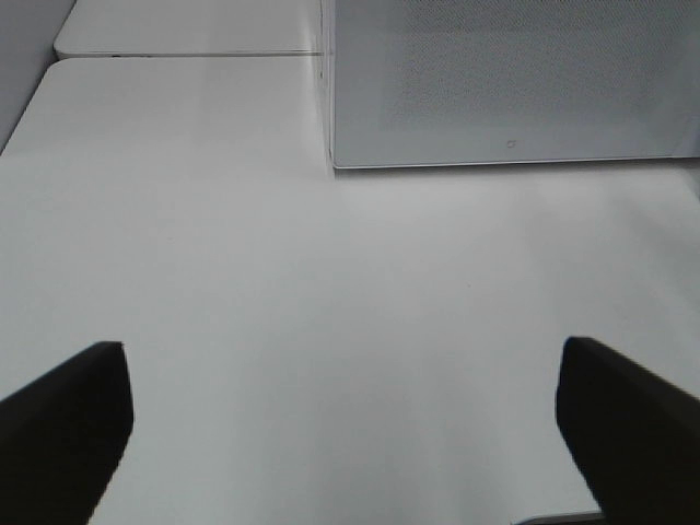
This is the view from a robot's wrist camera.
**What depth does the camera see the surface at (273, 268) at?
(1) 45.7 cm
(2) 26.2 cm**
1

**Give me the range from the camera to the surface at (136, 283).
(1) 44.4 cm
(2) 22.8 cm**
1

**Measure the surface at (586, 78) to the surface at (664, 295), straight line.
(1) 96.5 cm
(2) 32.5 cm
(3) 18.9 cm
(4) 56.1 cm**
3

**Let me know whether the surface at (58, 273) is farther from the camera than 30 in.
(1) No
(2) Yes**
1

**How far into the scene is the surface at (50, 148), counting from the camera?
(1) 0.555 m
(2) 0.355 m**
1

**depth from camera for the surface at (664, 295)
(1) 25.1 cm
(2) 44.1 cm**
2

